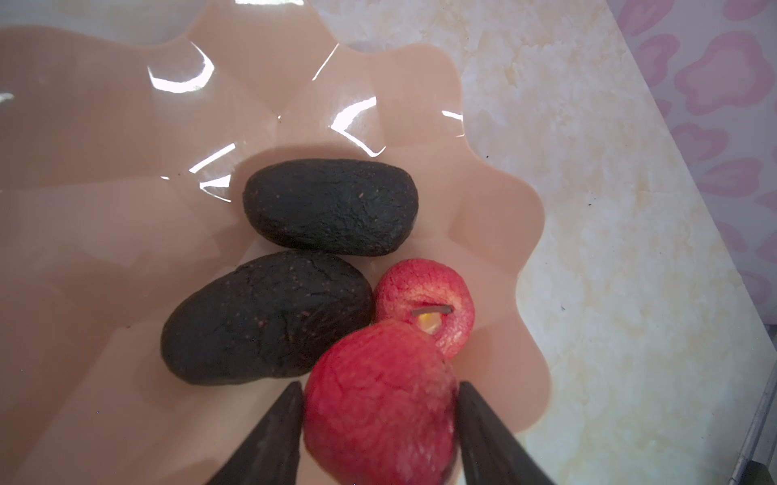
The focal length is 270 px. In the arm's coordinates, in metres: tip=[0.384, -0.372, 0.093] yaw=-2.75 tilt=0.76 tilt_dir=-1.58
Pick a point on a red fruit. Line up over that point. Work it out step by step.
Red fruit: at (381, 388)
Where the gripper would land: (378, 398)
Offset right in the image ~ -0.005 m
Offset up in the image ~ 0.008 m
Image right, in the arm's axes = (cos(yaw), sin(yaw)) = (cos(-2.75), sin(-2.75)) = (-0.924, -0.382)
Image up, in the arm's axes = (-sin(yaw), cos(yaw)) = (0.382, -0.924)
Move = offset right * image right + offset up * image up = -0.005 * (-0.924, -0.382) + 0.008 * (0.382, -0.924) = (0.008, -0.005) m
New position = tip + move = (0.384, -0.372) + (0.008, -0.005) = (0.392, -0.377) m
Distance to move = sqrt(0.008**2 + (-0.005)**2) = 0.009 m
Lined up to begin with (within 0.02 m)? 0.009 < 0.02, so yes
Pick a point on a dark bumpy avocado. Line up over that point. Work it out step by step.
Dark bumpy avocado: at (333, 206)
Where the gripper would land: (378, 398)
Offset right in the image ~ -0.012 m
Offset up in the image ~ 0.074 m
Image right, in the arm's axes = (cos(yaw), sin(yaw)) = (cos(-2.75), sin(-2.75)) = (-0.924, -0.382)
Image up, in the arm's axes = (-sin(yaw), cos(yaw)) = (0.382, -0.924)
Move = offset right * image right + offset up * image up = -0.012 * (-0.924, -0.382) + 0.074 * (0.382, -0.924) = (0.039, -0.064) m
New position = tip + move = (0.384, -0.372) + (0.039, -0.064) = (0.423, -0.436) m
Distance to move = sqrt(0.039**2 + (-0.064)**2) = 0.075 m
Lined up to begin with (within 0.02 m)? 0.075 >= 0.02, so no
